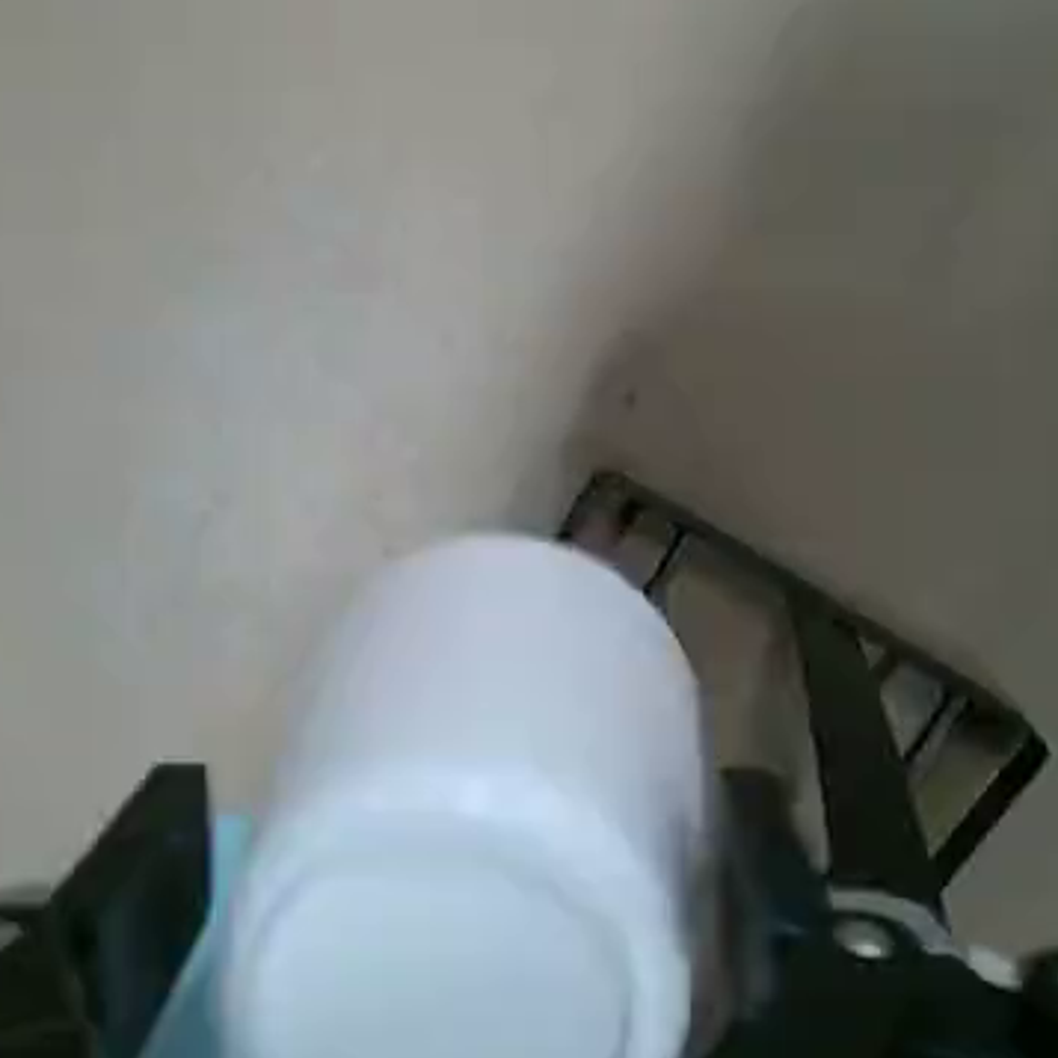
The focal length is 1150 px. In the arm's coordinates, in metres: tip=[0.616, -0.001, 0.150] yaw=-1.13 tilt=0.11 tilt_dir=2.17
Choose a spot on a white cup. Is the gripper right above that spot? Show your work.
White cup: pixel (469, 852)
Spot straight below the gripper: (468, 813)
Gap right in the image ≈ 0.006 m
Gap up in the image ≈ 0.012 m (measured parallel to the ground, though from here the point appears below the landing spot)
Image right, in the arm's axes = (cos(yaw), sin(yaw)) = (cos(-1.13), sin(-1.13)) = (0.427, -0.904)
Image up, in the arm's axes = (-sin(yaw), cos(yaw)) = (0.904, 0.427)
Move = gap right × image right + gap up × image up = 0.006 × (0.427, -0.904) + 0.012 × (0.904, 0.427) = (0.013, 0.000) m
New position = tip + move = (0.616, -0.001) + (0.013, 0.000) = (0.629, -0.001) m
Length of the move = √(0.013² + 0.000²) = 0.013 m
Lined up (within 0.02 m)? 0.013 < 0.02, so yes
